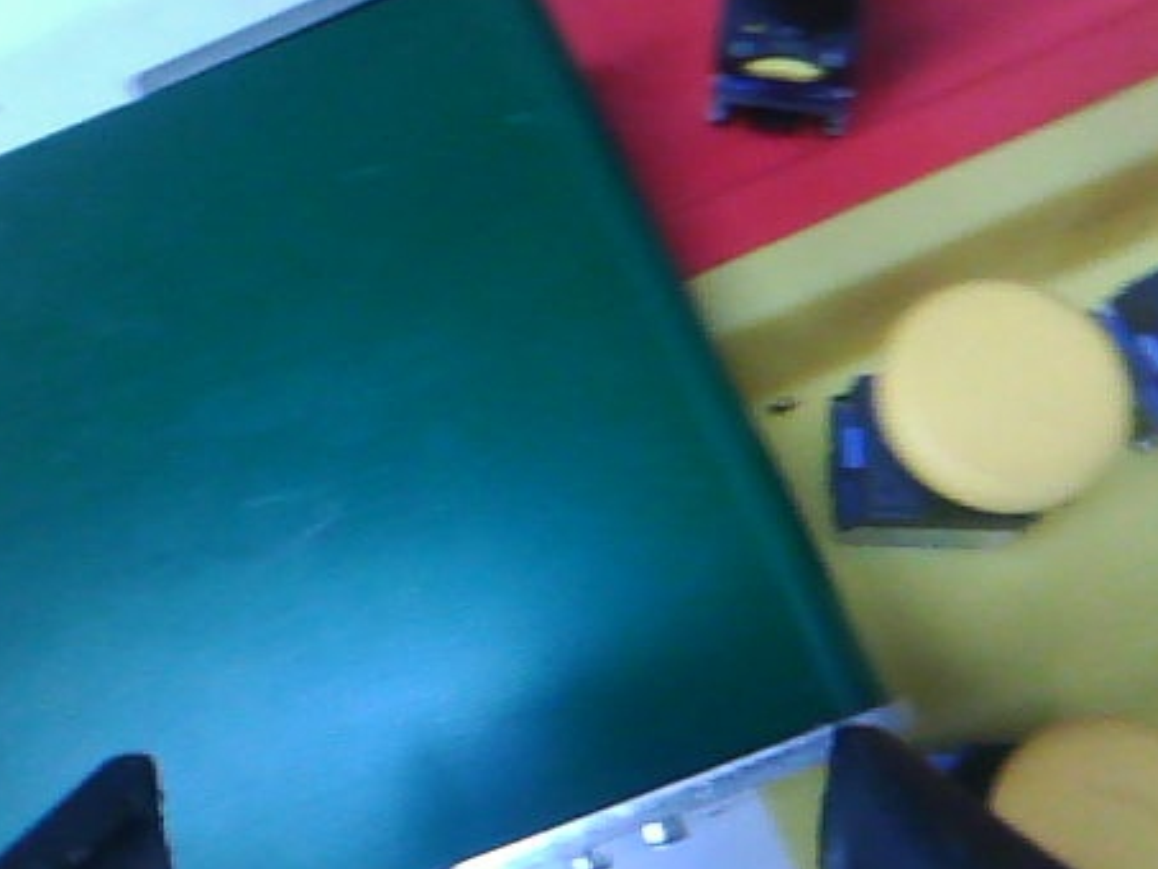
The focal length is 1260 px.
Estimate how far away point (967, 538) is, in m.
0.251
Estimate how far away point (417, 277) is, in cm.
22.3
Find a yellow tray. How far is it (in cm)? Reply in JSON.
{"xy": [1113, 612], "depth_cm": 26.9}
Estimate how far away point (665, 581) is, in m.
0.209
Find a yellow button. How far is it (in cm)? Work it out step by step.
Position in the image: (1005, 394)
Opposite edges: (887, 342), (1114, 455)
Size in pixels = √((1114 − 887)² + (455 − 342)²) = 254 px
Actual size ≈ 3.9 cm
Distance from the camera = focal length × actual size ÷ size in pixels = 1260 × 3.9 ÷ 254 = 19.3 cm
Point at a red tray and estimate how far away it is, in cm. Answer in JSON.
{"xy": [1011, 19], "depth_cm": 29.3}
